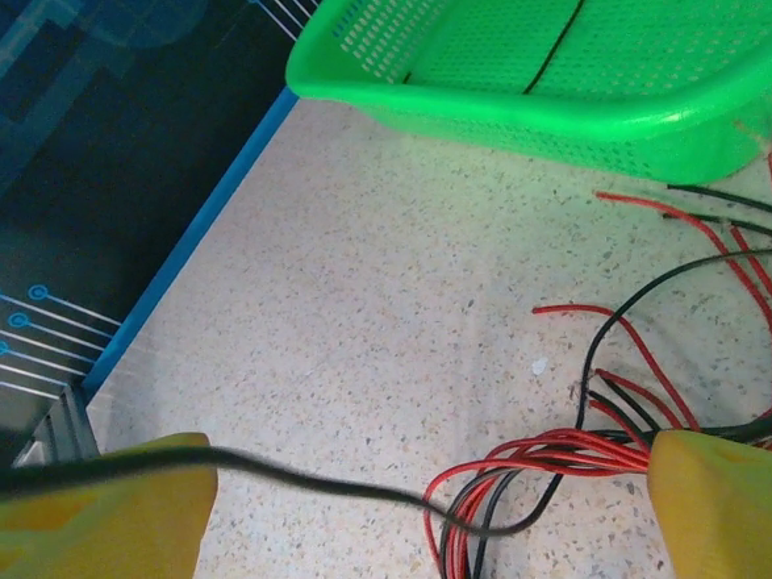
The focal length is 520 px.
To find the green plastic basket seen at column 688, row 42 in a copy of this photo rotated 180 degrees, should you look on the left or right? Left
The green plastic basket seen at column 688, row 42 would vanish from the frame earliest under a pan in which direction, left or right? Left
